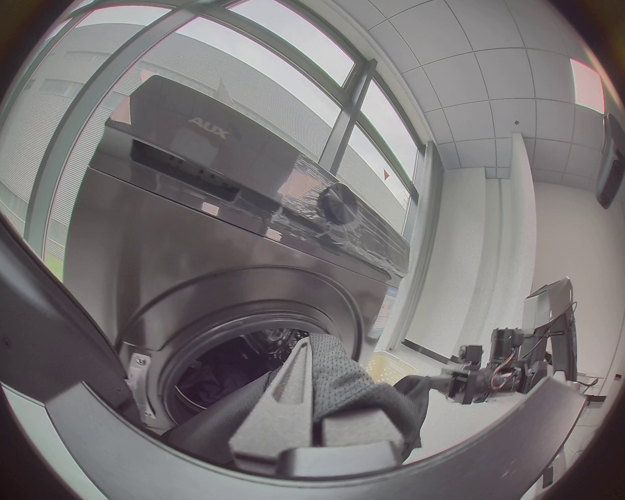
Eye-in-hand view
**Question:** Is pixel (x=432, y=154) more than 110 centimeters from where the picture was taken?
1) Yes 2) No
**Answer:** 1) Yes

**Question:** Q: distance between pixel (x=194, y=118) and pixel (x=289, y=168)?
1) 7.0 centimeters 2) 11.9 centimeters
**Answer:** 2) 11.9 centimeters

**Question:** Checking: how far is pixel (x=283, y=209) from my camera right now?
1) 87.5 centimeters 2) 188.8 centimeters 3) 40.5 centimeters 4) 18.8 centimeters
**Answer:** 4) 18.8 centimeters

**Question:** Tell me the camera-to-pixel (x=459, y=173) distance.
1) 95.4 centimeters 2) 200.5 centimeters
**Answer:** 2) 200.5 centimeters

